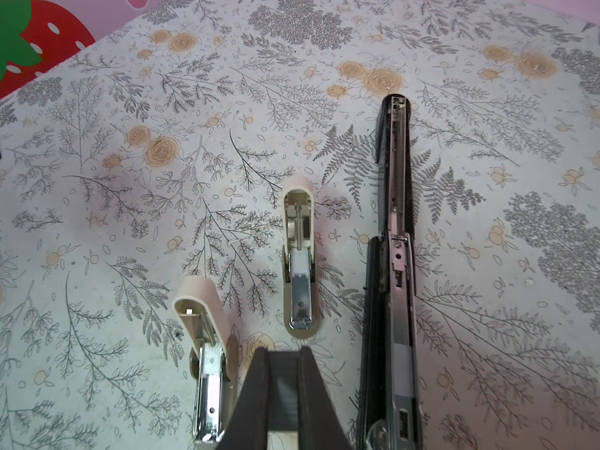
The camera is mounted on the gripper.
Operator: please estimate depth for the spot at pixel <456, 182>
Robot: approximately 24.6cm
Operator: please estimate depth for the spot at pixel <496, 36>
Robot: approximately 32.6cm
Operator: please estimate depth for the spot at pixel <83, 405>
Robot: approximately 18.0cm
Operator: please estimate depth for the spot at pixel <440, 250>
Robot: approximately 22.1cm
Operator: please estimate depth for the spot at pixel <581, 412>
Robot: approximately 17.8cm
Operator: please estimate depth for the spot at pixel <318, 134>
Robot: approximately 27.3cm
